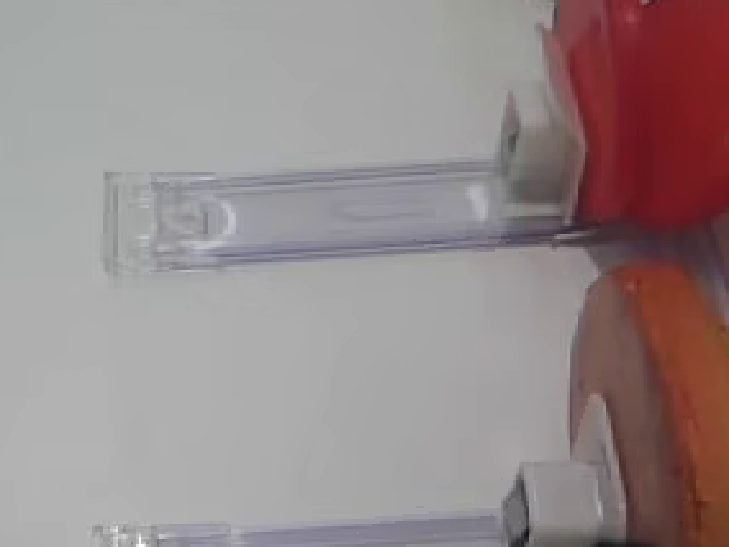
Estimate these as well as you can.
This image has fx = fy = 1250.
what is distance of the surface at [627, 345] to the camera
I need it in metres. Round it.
I'd say 0.29 m.
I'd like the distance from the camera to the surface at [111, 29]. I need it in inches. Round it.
The camera is 18 in from the surface at [111, 29].
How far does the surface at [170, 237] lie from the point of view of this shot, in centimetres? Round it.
40 cm, roughly.
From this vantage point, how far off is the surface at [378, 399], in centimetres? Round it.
Looks like 37 cm.
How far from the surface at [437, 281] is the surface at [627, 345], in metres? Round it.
Just about 0.11 m.
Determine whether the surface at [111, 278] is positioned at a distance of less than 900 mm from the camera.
yep
